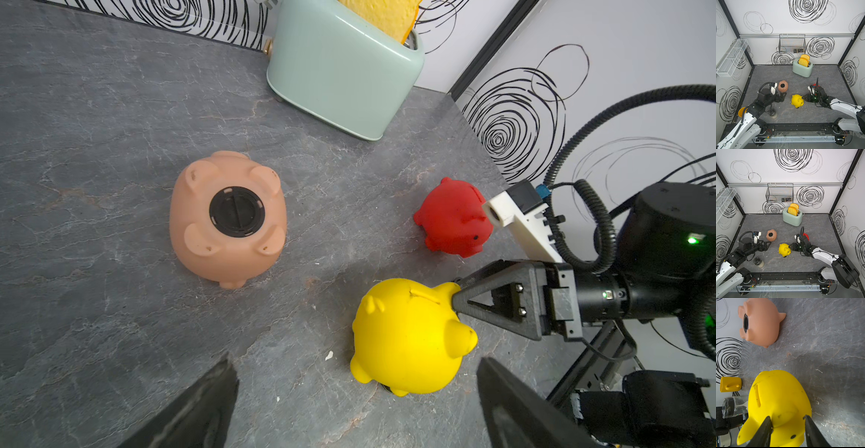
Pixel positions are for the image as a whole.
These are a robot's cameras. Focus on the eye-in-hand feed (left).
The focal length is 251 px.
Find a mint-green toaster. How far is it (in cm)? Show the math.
Pixel: (341, 74)
Edge pixels: (273, 39), (408, 92)
Size in pixels = √((408 - 273)² + (92 - 39)²) = 145 px
Real size ≈ 21.9 cm
Distance from the camera = focal length × real size / size in pixels = 251 × 21.9 / 145 = 37.9 cm
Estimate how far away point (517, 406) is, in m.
0.07
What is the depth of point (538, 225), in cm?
26.6
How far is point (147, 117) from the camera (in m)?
0.32
